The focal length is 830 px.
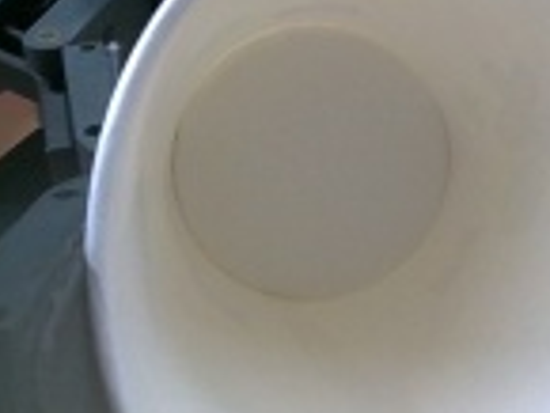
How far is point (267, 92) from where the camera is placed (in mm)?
139

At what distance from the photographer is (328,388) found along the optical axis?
0.407ft

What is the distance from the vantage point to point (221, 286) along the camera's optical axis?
14.7 centimetres

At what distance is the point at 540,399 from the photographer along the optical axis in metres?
0.10

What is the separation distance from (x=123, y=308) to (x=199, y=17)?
3.1 centimetres

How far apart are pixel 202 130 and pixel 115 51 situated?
0.03 meters

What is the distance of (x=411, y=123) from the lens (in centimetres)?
14.3

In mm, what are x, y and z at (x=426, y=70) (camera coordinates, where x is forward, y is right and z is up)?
(134, 25, 23)

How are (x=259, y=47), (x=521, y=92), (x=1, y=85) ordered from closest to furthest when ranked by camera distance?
1. (x=521, y=92)
2. (x=259, y=47)
3. (x=1, y=85)

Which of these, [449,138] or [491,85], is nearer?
[491,85]

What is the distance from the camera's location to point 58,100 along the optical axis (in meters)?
0.15

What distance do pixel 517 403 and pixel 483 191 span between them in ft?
0.14

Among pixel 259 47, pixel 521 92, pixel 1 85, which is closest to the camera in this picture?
pixel 521 92

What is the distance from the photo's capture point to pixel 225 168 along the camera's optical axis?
5.73 inches

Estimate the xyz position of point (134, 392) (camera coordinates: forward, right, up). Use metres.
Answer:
(0.084, -0.014, -0.019)

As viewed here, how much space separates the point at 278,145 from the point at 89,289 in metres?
0.07

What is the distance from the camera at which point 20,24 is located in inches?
6.80

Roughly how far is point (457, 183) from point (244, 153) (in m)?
0.04

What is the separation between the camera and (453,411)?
4.50 inches

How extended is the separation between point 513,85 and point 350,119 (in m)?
0.04

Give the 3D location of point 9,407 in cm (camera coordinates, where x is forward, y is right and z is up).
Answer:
(7.0, -2.2, -1.6)

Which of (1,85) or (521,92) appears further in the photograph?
(1,85)
